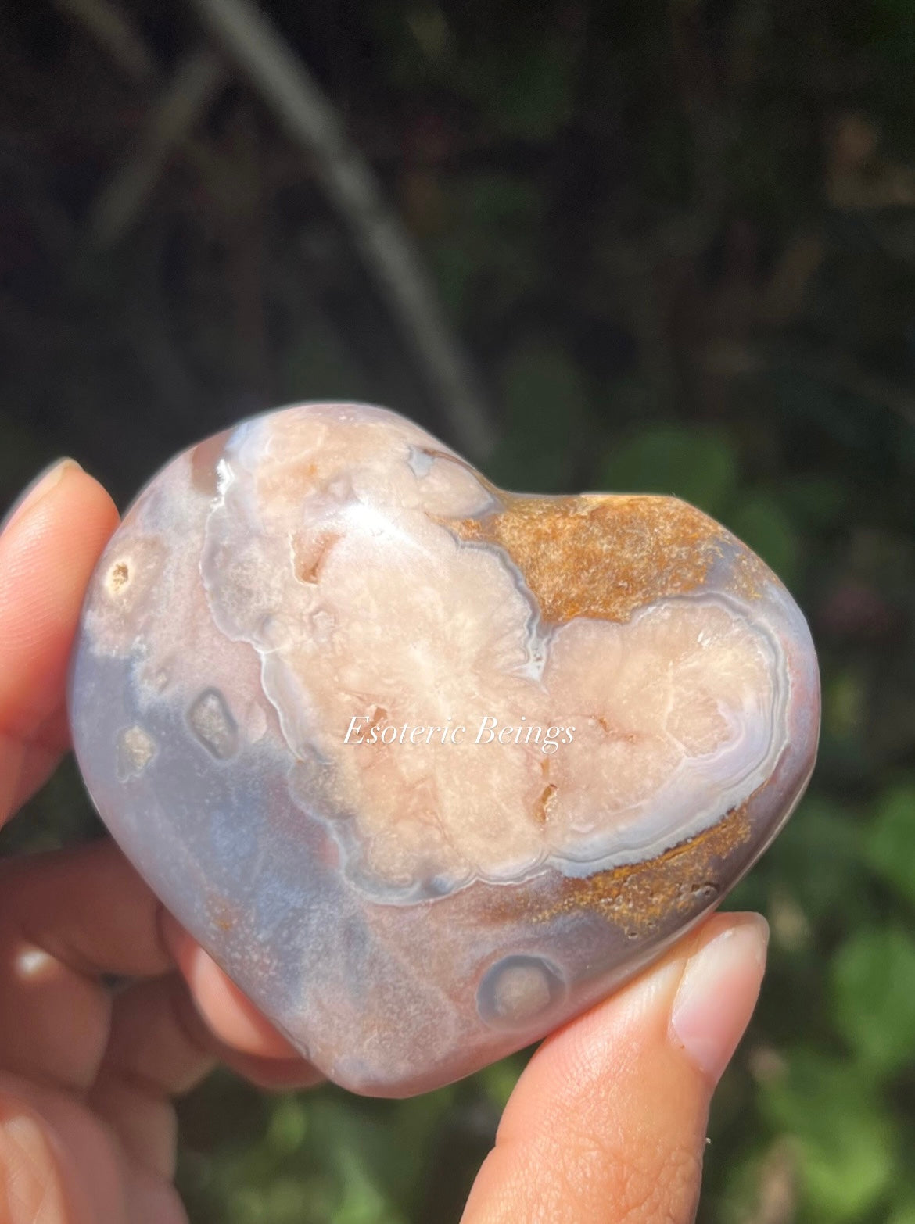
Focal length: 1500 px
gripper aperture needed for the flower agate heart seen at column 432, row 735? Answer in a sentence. To fit around the flower agate heart seen at column 432, row 735, the fingers should spread 7 centimetres.
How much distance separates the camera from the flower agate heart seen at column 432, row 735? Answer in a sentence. The z-distance from the camera to the flower agate heart seen at column 432, row 735 is 14 centimetres.
